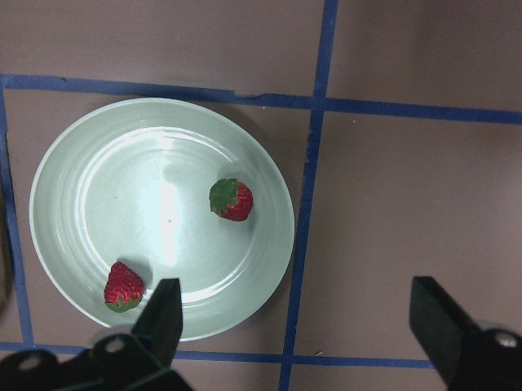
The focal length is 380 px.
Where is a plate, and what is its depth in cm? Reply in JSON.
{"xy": [124, 181], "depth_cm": 29.5}
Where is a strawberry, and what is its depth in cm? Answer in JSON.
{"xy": [231, 197], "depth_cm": 27.5}
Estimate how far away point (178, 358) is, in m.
0.358
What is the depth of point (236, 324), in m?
0.314
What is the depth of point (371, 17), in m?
0.269
